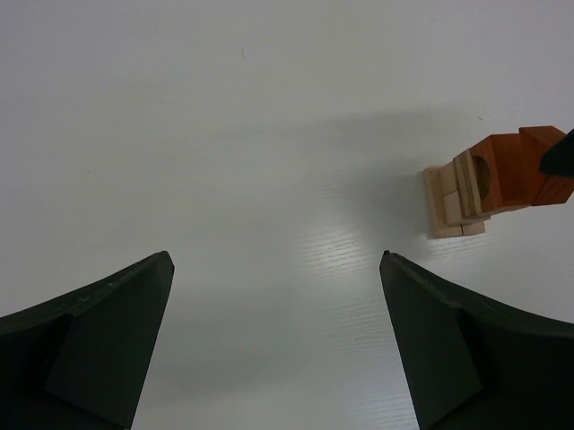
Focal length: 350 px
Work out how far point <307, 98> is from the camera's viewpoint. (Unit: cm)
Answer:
39.3 cm.
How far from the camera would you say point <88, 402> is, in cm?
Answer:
8.6 cm.
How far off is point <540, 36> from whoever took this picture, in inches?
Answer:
16.5 in.
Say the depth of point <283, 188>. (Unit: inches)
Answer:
14.7 in.
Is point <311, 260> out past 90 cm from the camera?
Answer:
No.
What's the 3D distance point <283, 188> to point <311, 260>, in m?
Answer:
0.081 m.
